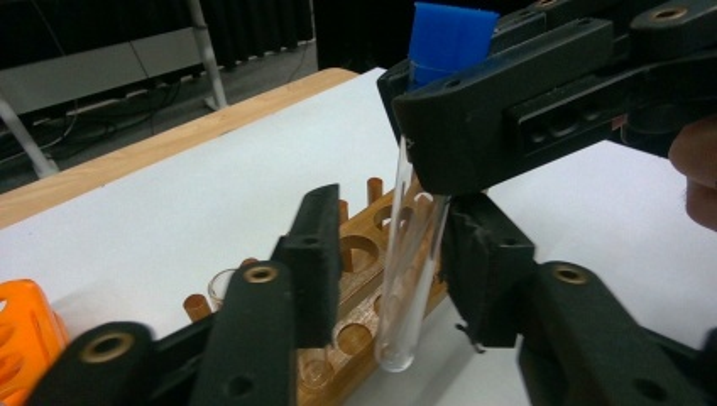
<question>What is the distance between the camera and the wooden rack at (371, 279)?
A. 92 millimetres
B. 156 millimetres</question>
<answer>B</answer>
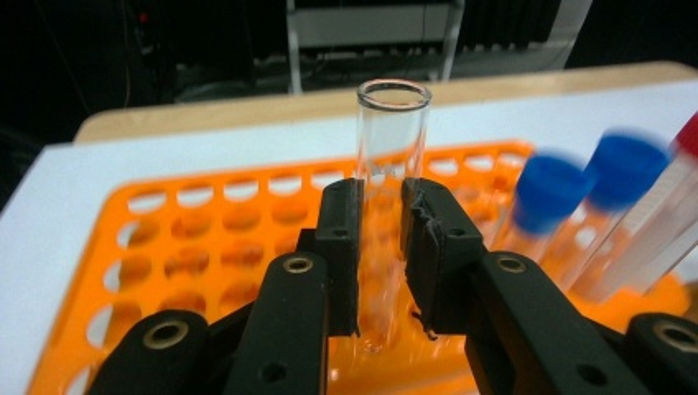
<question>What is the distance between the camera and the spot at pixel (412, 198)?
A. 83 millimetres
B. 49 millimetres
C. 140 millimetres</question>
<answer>A</answer>
